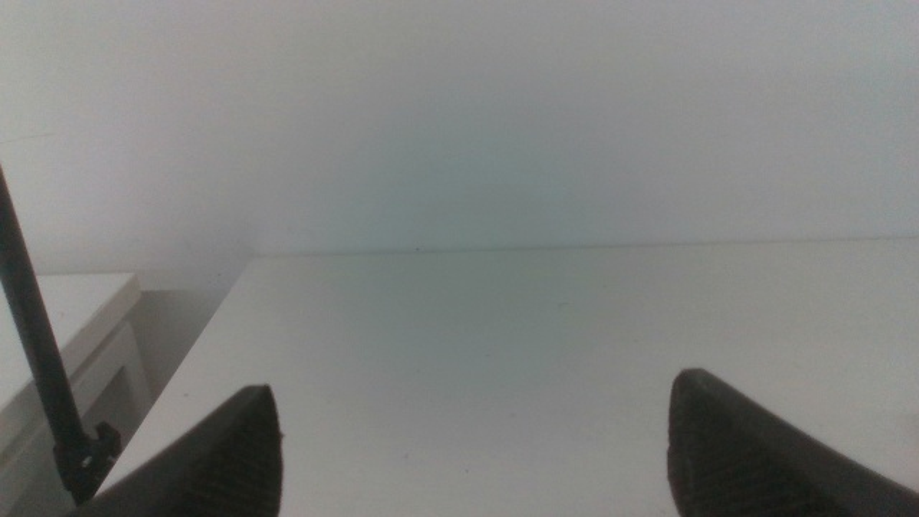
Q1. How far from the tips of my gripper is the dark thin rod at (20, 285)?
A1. about 16.4 in

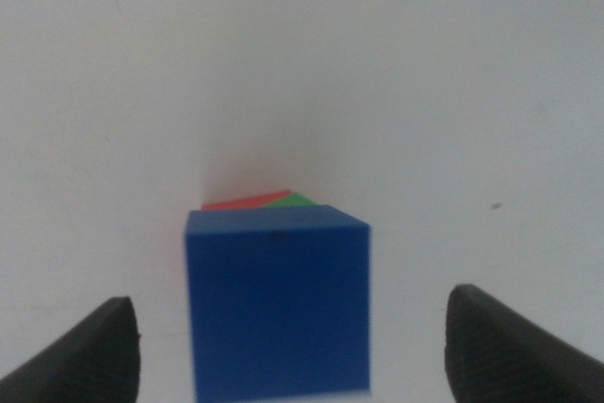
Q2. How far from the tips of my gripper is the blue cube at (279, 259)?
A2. about 1.4 in

